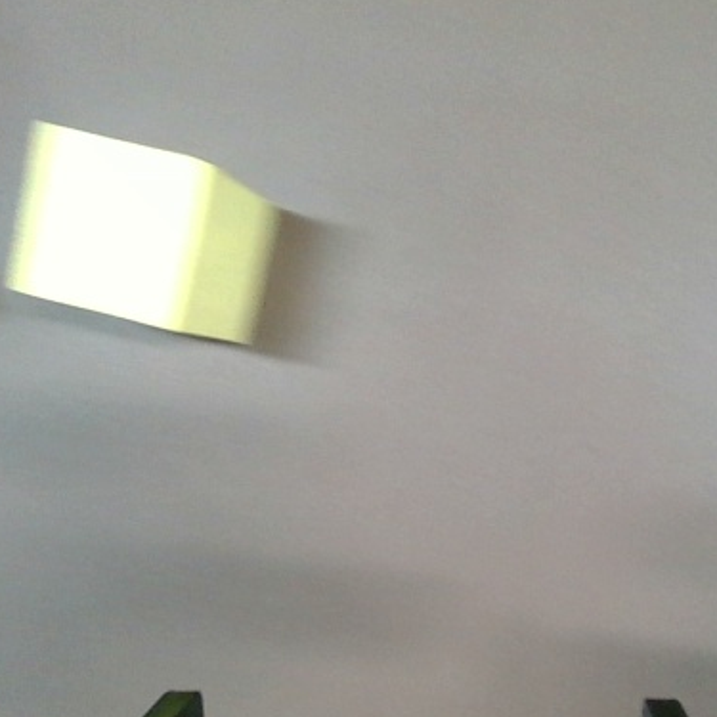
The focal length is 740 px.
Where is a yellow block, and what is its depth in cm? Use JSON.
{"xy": [134, 232], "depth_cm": 25.5}
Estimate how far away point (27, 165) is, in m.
0.322
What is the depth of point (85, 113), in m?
0.318
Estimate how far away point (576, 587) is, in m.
0.318
